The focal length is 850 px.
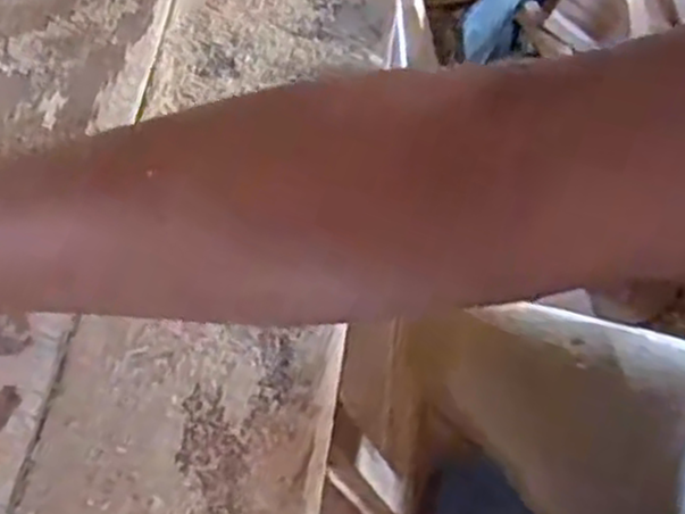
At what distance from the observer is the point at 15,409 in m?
0.339

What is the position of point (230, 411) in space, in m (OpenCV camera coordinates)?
(-0.047, 0.062, 0.359)

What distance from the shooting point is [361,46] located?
0.448 metres

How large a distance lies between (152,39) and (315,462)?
0.227 m

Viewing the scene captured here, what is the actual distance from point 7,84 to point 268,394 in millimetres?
201

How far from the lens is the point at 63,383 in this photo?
0.351 meters

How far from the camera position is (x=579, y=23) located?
4.330ft

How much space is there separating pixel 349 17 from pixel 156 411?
9.17 inches

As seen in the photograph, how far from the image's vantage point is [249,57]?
438mm

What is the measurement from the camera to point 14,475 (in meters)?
0.333

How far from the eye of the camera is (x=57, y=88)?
16.07 inches

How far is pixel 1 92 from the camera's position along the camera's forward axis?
403 millimetres

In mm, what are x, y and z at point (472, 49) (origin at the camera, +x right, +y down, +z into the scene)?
(203, -329, 1326)

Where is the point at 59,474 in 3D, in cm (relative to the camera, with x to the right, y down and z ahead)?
(-11.1, 8.4, 33.8)

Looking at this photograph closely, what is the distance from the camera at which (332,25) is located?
45.2cm
